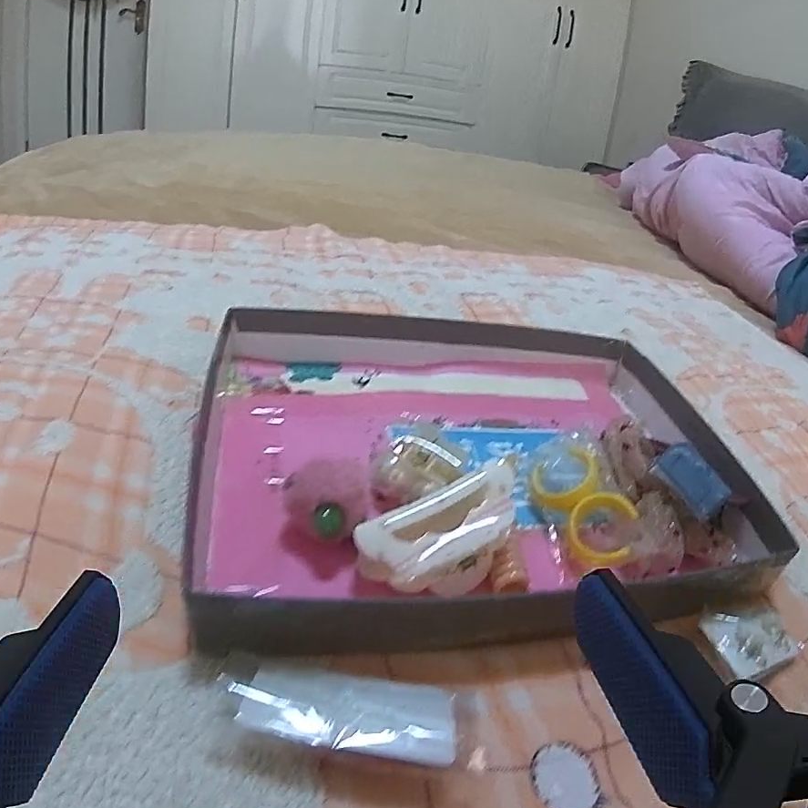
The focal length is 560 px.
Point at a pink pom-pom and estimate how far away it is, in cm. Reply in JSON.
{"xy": [325, 496], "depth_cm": 23.1}
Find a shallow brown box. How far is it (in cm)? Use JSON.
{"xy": [224, 618], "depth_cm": 18.2}
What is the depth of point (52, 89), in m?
2.416
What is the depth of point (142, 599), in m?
0.210
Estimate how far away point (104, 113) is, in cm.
254.2
